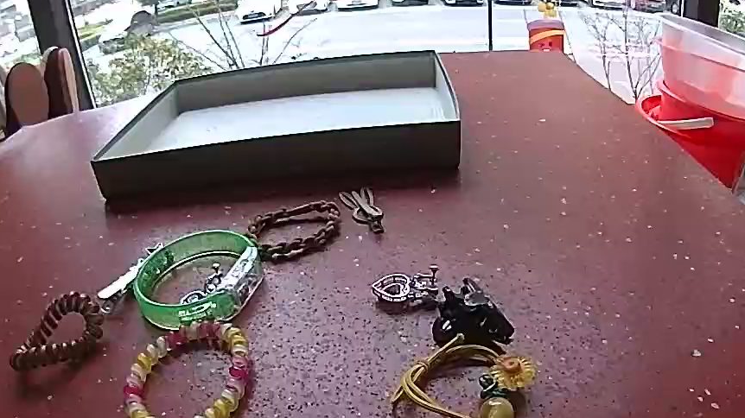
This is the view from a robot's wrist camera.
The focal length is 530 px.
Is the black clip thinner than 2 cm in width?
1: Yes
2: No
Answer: 2
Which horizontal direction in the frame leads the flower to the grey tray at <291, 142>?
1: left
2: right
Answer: 1
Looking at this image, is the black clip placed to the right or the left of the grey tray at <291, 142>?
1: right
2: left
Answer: 1
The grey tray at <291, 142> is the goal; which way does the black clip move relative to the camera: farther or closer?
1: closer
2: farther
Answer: 2
